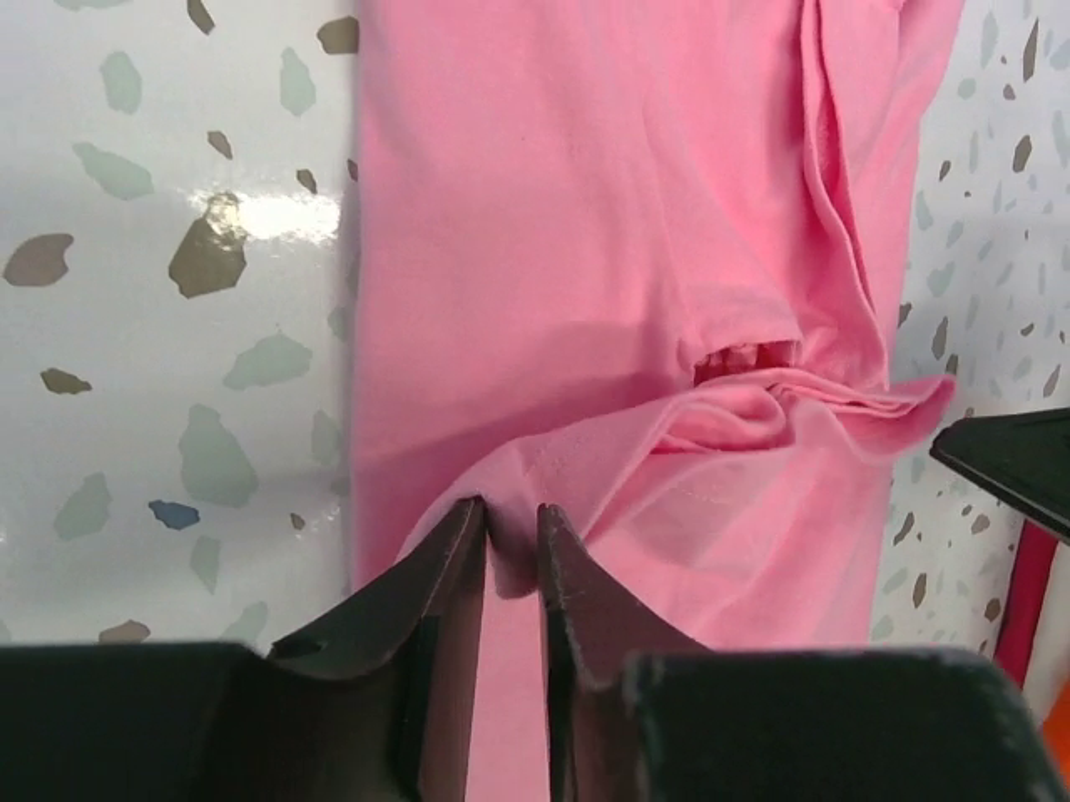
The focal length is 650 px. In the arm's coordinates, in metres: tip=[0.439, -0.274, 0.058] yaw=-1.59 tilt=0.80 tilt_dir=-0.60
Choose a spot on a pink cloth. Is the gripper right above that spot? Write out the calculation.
Pink cloth: at (632, 201)
Where the gripper would land: (465, 483)
Error right in the image: about 0.054 m
Error up in the image: about 0.074 m
Image right, in the arm's axes = (cos(yaw), sin(yaw)) = (cos(-1.59), sin(-1.59)) = (-0.019, -1.000)
Image up, in the arm's axes = (-sin(yaw), cos(yaw)) = (1.000, -0.019)
Move = error right * image right + error up * image up = 0.054 * (-0.019, -1.000) + 0.074 * (1.000, -0.019) = (0.073, -0.055) m
Goal = tip + move = (0.439, -0.274) + (0.073, -0.055) = (0.512, -0.329) m
Length of the move = sqrt(0.073^2 + (-0.055)^2) = 0.091 m
Lined up (within 0.02 m)? 0.091 >= 0.02, so no
